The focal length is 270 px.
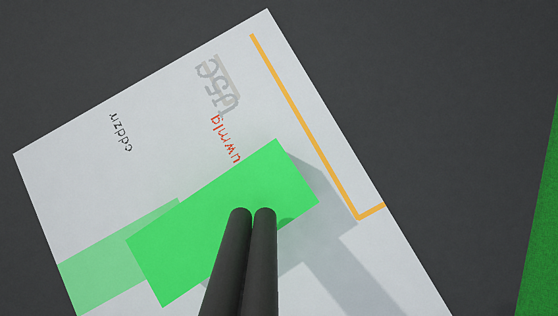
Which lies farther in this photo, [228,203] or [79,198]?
[79,198]

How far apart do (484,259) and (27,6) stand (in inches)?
16.46

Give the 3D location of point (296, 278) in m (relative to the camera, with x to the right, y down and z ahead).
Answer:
(0.012, 0.085, 0.192)

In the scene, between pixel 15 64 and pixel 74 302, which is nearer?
pixel 74 302

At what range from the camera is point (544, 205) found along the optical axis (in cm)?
87.6

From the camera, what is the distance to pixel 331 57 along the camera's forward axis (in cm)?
21.0

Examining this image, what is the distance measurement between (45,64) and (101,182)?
11.6cm

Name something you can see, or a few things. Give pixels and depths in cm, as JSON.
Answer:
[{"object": "block", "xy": [204, 215], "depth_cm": 15.5}]

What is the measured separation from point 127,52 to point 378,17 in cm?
20.5

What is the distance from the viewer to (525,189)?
0.19 meters

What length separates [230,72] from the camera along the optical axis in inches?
8.42

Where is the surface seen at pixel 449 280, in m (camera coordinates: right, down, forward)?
(0.116, 0.084, 0.185)

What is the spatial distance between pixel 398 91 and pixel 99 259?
258mm

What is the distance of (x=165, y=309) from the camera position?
0.648 feet

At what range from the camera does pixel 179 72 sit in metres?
0.22

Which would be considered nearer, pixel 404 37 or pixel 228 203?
pixel 228 203

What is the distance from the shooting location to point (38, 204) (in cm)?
21.5

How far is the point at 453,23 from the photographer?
0.20 metres
